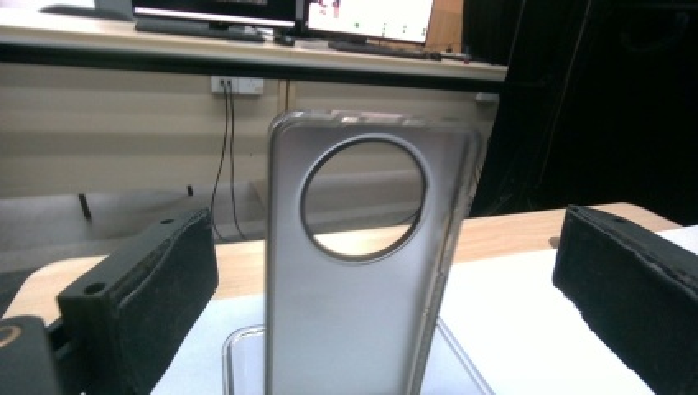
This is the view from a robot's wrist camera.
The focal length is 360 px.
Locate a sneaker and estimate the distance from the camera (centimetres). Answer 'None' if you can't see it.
None
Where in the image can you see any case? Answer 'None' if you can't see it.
x=354, y=313
